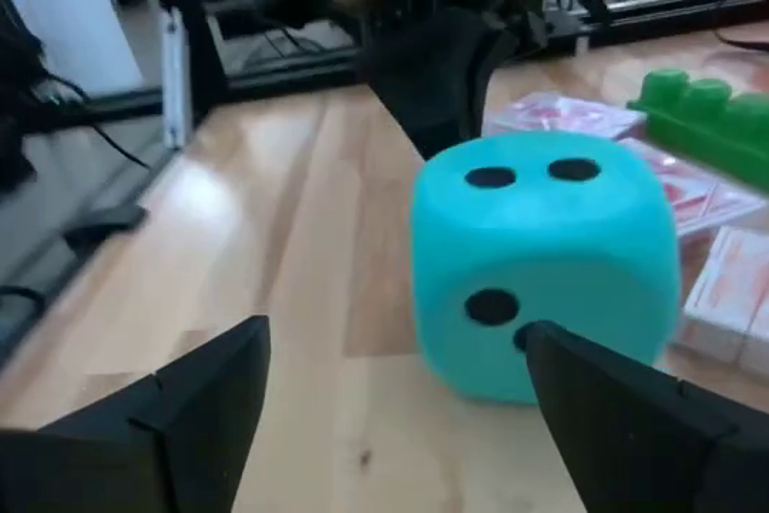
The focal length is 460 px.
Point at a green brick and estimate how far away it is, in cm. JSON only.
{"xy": [734, 133], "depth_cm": 26.3}
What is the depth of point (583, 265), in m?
0.13
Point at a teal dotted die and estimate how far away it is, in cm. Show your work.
Pixel: (544, 225)
Edge pixels: (413, 275), (677, 256)
Span in pixels = √((677 − 413)² + (275 − 256)²) = 265 px
True span ≈ 7.8 cm
Depth = focal length × true span ÷ span in pixels = 460 × 7.8 ÷ 265 = 13.5 cm
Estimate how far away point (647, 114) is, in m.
0.31
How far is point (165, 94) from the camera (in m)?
0.48
